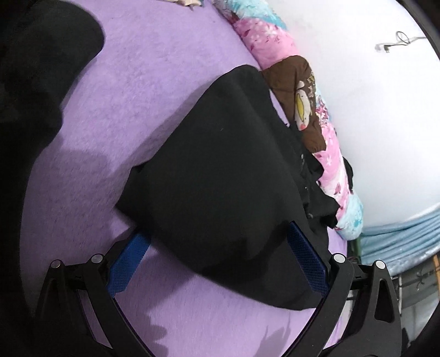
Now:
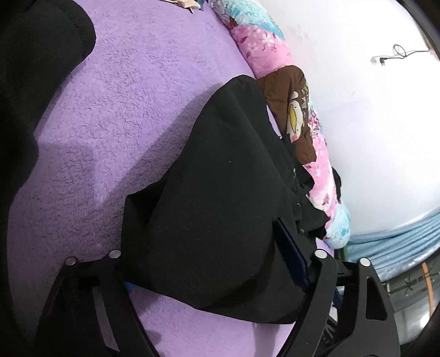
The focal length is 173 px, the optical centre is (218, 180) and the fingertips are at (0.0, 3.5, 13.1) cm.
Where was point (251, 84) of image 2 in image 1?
[254, 73]
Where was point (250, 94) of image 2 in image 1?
[253, 82]
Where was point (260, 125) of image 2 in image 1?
[264, 111]
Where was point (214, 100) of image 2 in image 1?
[217, 86]
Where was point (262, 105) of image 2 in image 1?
[265, 92]
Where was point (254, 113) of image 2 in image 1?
[257, 99]
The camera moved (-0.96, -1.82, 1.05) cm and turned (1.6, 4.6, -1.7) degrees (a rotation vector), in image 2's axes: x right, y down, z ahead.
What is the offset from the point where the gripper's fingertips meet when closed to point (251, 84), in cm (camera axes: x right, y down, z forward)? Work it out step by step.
Match in image 1: (254, 73)
Lens distortion: too large to triangulate
Depth by eye ~ 24.8 cm
Right of the camera ~ 5.4 cm
Down from the camera ~ -15.7 cm
From the fingertips = (right, down, depth) - fingertips = (5.4, -15.7, 24.8) - (0.0, 3.5, 13.1) = (5.4, -19.2, 11.7) cm
Between the fingers? no
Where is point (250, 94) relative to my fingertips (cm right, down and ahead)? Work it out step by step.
Match in image 1: (253, 82)
Lens distortion: too large to triangulate
Depth by eye ~ 24.2 cm
Right of the camera ~ 5.0 cm
Down from the camera ~ -13.4 cm
From the fingertips = (right, down, depth) - fingertips = (5.0, -13.4, 24.2) - (0.0, 3.5, 13.1) = (5.0, -16.9, 11.1) cm
Between the fingers? no
